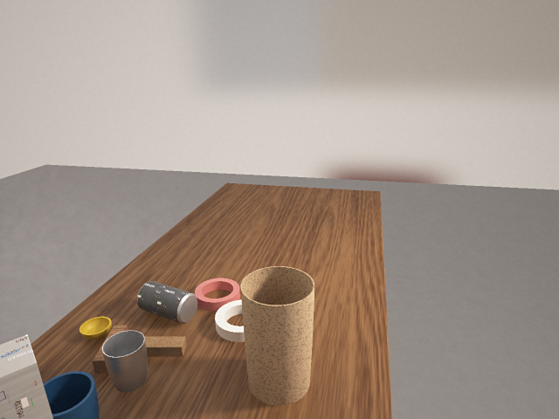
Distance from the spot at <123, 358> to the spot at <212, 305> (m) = 0.264
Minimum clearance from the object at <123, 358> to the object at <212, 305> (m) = 0.196
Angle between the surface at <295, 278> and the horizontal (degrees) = 90
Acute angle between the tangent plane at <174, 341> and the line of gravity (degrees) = 90
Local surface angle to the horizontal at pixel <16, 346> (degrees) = 0
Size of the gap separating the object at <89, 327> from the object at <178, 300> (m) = 0.062
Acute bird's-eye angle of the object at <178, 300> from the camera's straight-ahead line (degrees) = 63
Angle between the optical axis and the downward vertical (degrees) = 69
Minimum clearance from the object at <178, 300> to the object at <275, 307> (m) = 0.197
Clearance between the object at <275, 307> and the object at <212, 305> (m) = 0.190
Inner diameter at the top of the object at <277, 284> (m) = 0.113
